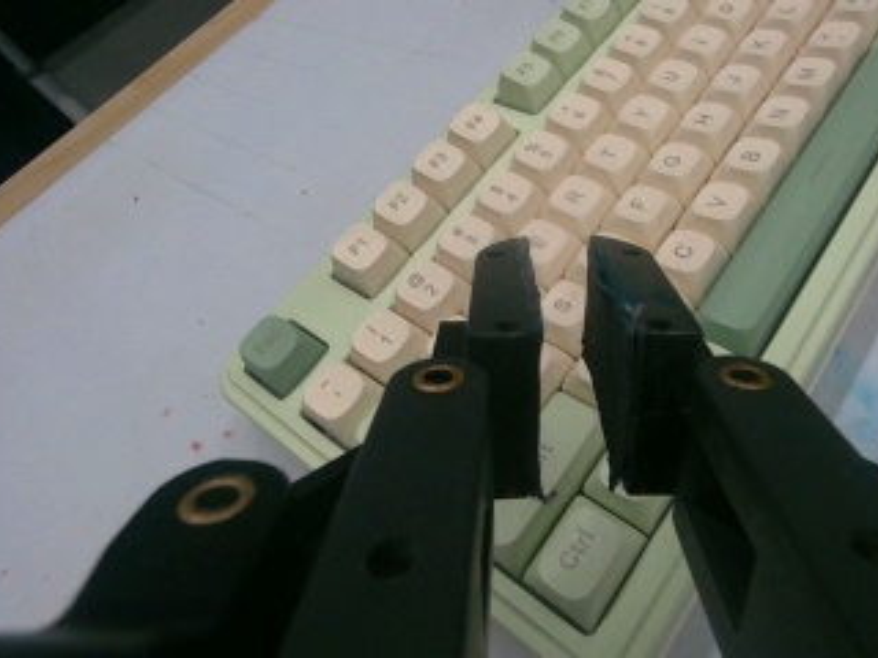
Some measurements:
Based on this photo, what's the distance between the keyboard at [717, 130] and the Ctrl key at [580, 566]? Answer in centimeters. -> 12.8 cm
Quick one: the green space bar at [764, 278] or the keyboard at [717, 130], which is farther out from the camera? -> the keyboard
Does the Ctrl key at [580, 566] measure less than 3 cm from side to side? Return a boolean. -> true
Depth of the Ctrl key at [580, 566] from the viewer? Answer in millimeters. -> 121 mm
